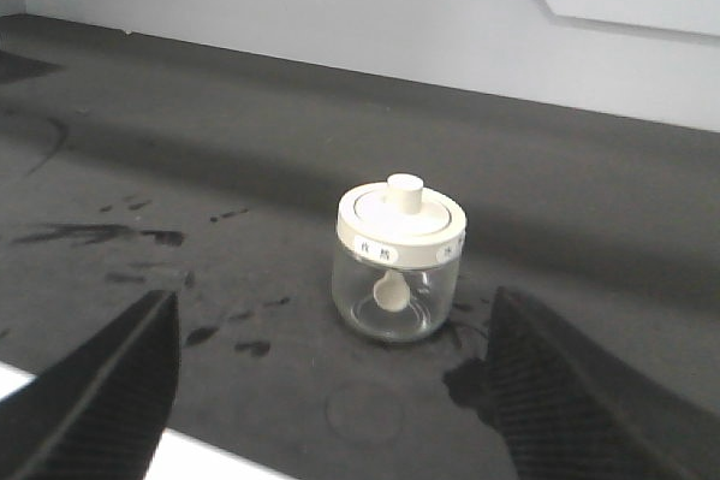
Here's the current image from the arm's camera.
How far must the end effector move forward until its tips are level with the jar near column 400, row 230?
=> Roughly 8.6in.
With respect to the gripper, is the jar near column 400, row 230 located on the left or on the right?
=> Right.
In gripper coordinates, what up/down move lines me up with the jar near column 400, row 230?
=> Down 3.2in.
